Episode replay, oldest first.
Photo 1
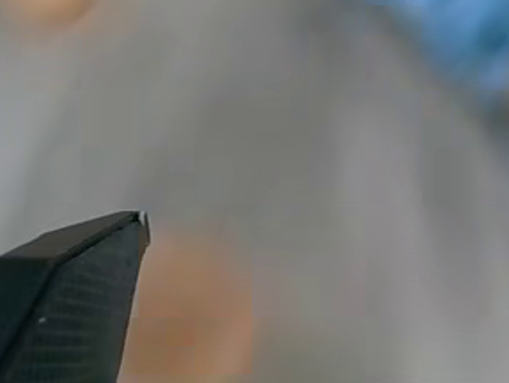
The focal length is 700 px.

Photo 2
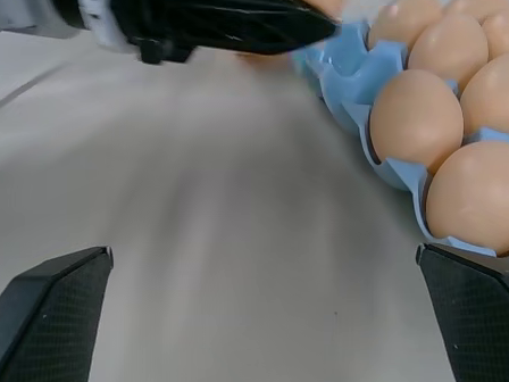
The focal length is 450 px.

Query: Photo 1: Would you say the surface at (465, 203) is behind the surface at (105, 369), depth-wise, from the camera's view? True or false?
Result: true
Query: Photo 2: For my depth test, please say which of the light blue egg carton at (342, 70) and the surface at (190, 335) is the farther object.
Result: the light blue egg carton at (342, 70)
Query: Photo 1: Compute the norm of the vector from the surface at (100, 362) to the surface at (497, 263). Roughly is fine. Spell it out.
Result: one hundred forty-one millimetres
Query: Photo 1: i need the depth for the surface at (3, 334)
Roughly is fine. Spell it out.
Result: sixty-eight millimetres
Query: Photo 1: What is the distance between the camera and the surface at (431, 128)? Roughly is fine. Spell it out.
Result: two hundred thirty-four millimetres
